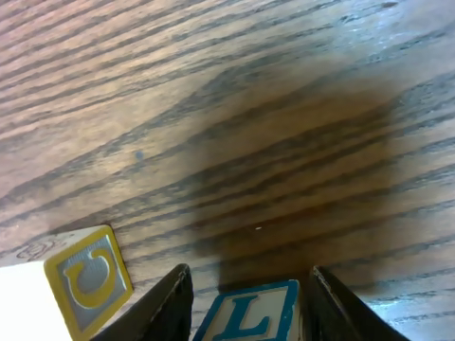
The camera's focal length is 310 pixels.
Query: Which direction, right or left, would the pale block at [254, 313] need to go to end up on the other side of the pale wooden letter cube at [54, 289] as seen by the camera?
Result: left
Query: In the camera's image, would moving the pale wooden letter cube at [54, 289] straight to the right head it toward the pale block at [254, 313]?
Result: yes
